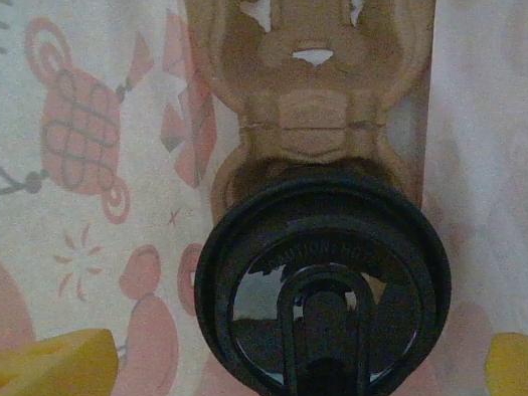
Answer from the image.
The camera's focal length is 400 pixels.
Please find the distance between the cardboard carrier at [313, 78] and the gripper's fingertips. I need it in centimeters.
14.2
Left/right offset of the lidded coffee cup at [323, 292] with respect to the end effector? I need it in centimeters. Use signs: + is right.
0.7
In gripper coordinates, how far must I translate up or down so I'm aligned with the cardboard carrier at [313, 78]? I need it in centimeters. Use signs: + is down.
-4.1
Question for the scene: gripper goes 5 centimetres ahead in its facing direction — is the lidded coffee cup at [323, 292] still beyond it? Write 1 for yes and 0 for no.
0
